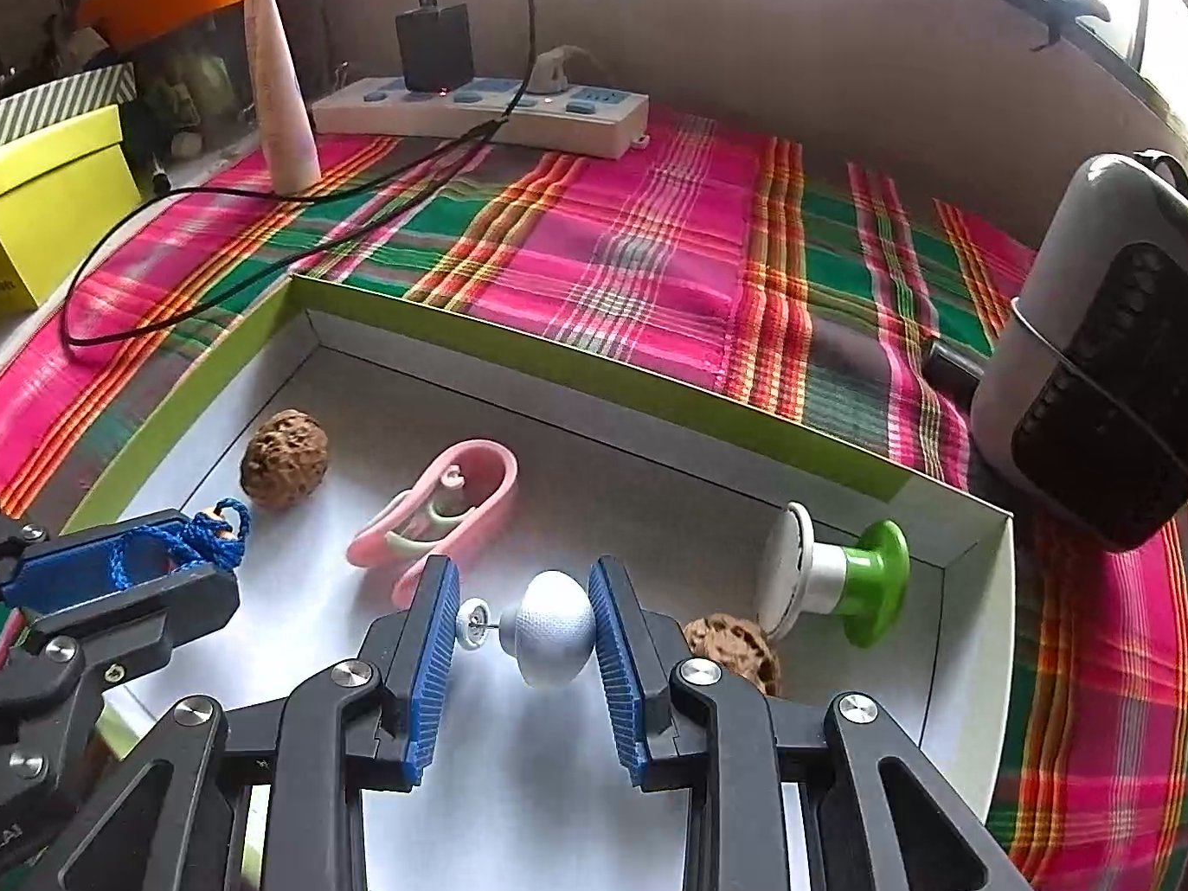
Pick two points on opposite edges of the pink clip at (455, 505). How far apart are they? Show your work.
Physical size ≈ 4.0 cm
Edges: (398, 560), (512, 453)
Apparent size = √((512 - 398)² + (560 - 453)²) = 156 px
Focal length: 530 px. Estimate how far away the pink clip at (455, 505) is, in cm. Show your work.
Distance = focal length · physical size / apparent size = 530 · 4.0 / 156 = 13.6 cm
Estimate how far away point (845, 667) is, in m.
0.113
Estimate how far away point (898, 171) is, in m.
0.308
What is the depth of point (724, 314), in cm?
19.3
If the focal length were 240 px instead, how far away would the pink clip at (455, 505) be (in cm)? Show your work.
Distance = focal length · physical size / apparent size = 240 · 4.0 / 156 = 6.2 cm
